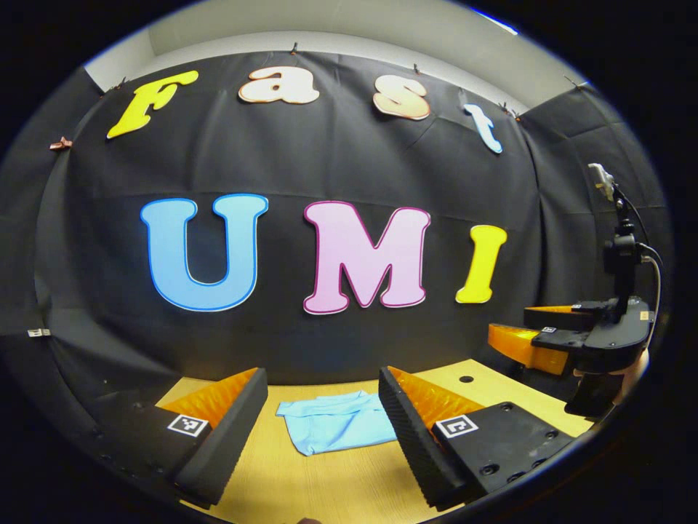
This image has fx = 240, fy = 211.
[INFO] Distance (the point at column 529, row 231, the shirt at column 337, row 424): 104.0cm
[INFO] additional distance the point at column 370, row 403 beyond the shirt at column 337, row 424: 11.2cm
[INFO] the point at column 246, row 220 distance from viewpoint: 49.6cm
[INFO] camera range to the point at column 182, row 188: 43.9cm
